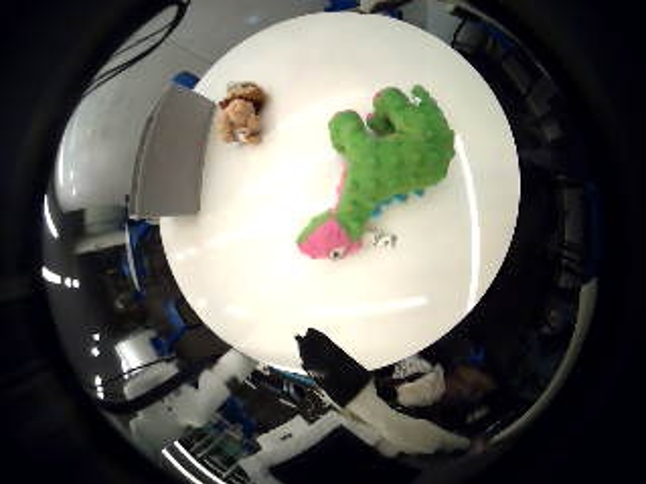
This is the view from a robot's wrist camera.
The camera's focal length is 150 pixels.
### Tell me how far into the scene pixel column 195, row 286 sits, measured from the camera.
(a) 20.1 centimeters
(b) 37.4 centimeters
b

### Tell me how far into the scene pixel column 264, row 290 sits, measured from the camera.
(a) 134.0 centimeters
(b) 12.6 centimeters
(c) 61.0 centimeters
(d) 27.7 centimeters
d

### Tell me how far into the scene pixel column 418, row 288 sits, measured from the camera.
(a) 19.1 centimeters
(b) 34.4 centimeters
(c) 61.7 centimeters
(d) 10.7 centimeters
a

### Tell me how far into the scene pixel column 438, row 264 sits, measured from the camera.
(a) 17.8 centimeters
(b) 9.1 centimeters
a

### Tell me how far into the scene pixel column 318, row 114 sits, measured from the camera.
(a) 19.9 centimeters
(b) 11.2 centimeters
a

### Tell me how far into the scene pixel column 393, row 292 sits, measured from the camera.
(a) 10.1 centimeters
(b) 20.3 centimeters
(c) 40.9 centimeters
b

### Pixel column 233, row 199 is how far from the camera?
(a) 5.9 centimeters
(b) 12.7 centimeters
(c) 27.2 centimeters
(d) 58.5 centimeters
c

